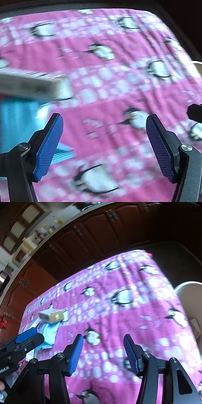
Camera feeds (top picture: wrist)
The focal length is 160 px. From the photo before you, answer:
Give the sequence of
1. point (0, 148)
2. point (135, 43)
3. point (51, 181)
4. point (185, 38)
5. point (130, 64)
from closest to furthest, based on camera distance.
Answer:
point (0, 148) → point (51, 181) → point (130, 64) → point (135, 43) → point (185, 38)

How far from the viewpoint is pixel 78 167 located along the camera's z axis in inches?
7.51

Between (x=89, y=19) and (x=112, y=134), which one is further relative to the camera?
(x=89, y=19)

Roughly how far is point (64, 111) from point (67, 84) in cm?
4.4

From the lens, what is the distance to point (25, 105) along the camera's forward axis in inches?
6.88

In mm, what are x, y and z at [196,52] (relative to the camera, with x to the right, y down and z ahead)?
(817, -392, 1105)

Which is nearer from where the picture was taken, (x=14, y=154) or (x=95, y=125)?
(x=14, y=154)

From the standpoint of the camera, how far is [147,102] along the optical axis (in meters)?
0.248

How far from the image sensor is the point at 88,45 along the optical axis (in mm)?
277

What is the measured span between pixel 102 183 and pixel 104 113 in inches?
3.97

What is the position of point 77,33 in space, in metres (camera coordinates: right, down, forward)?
(-0.048, -0.132, 0.285)

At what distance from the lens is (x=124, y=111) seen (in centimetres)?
23.5

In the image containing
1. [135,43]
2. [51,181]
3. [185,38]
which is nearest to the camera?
[51,181]

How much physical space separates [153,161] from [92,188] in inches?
3.64

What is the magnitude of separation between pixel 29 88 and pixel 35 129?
0.051 meters

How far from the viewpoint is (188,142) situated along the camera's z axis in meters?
0.219

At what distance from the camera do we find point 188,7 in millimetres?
999

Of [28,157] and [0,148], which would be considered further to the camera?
[0,148]

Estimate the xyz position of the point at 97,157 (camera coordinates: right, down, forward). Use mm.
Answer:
(-5, 76, 201)

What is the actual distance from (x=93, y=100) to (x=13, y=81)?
11.8 cm

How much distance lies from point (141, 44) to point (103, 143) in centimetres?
21.4

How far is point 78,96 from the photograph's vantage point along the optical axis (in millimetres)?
233

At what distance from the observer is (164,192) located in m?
0.164
